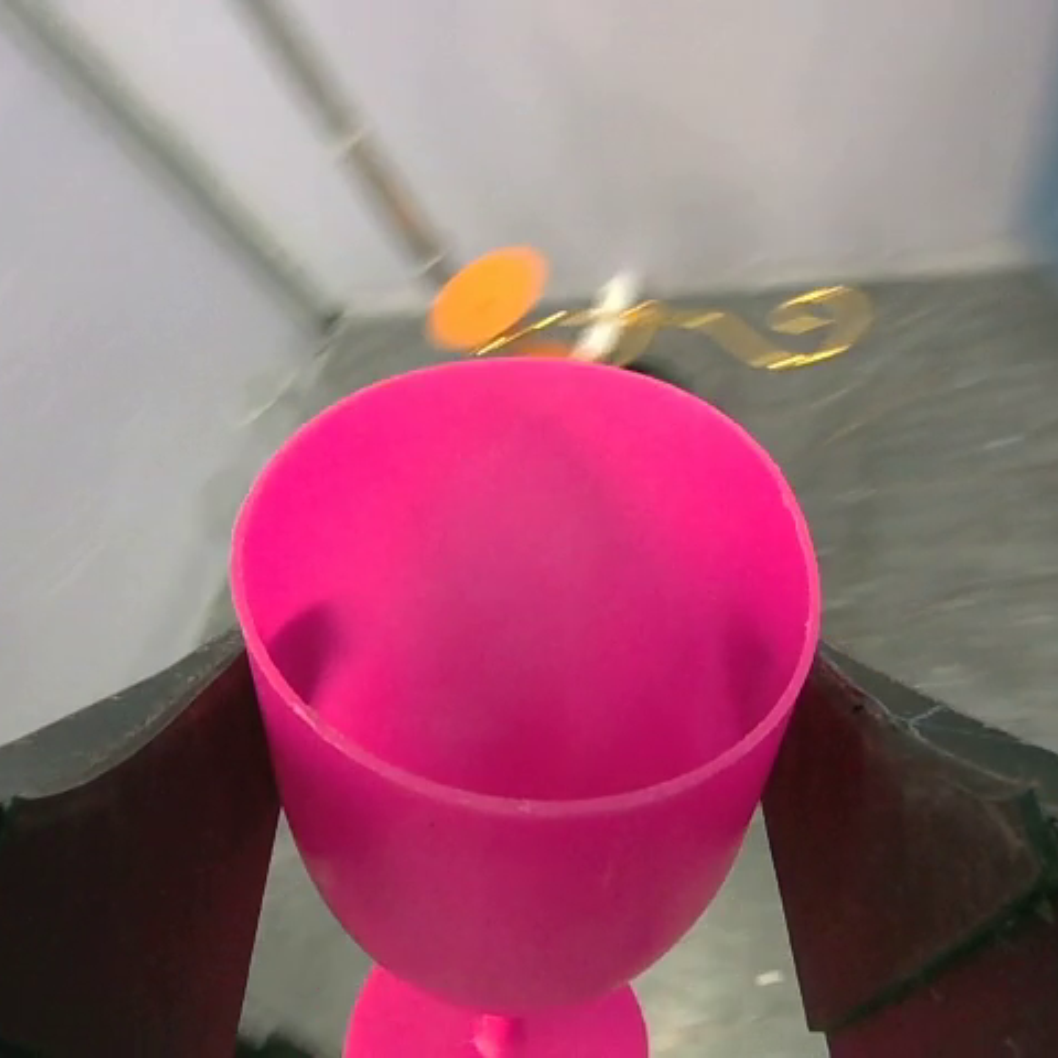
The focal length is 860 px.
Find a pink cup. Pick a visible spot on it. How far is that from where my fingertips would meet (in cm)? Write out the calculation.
Where the fingertips would meet: at (520, 629), depth ≈ 14.9 cm
Pink cup: at (527, 589), depth ≈ 15.4 cm
Ahead = object depth - fingertip depth = 15.4 - 14.9 = 0.5 cm
Right of the fingertips ≈ 0.1 cm
Down from the fingertips ≈ -0.7 cm
Straight-line distance = √(ahead² + right² + down²) = √(0.5² + 0.1² + (-0.7)²) = 0.9 cm
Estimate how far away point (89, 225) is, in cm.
85.5
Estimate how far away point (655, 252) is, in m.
0.79
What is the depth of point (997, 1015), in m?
0.06
